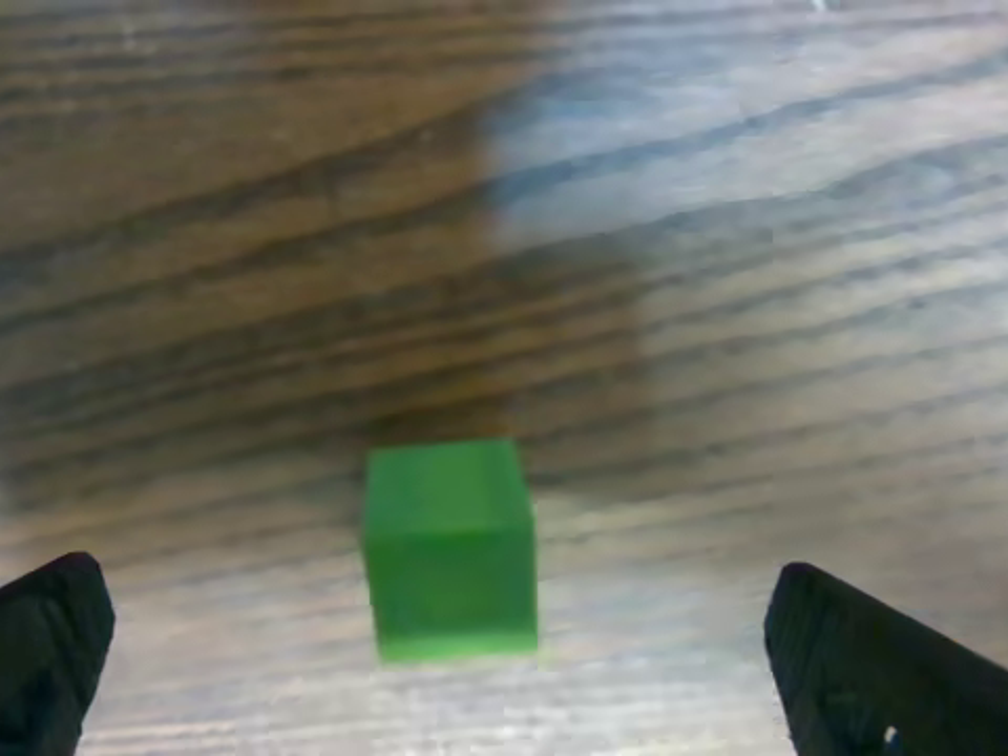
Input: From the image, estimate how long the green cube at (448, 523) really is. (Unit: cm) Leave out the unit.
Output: 3.5
